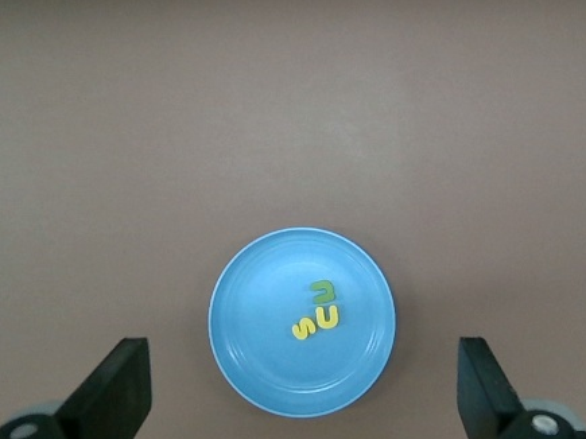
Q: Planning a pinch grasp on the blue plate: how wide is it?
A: 19.9 cm
